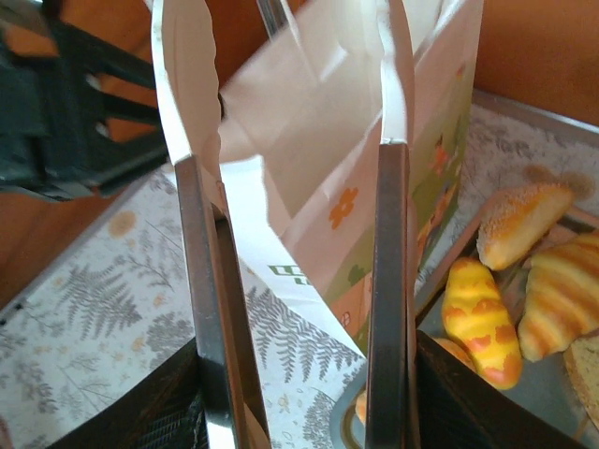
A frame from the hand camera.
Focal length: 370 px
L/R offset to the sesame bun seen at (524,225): right: 0.212 metres
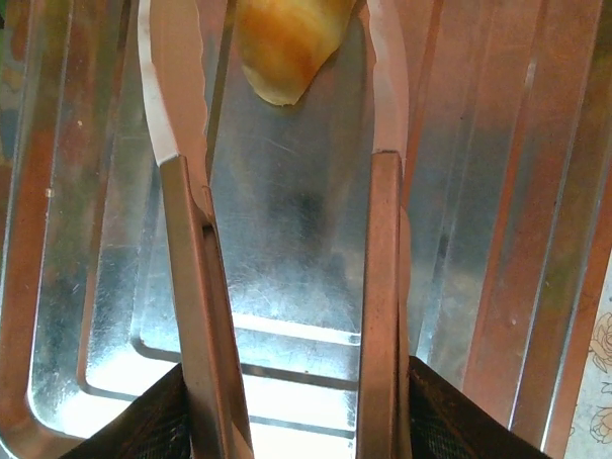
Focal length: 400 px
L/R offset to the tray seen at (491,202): right: 0.085 metres
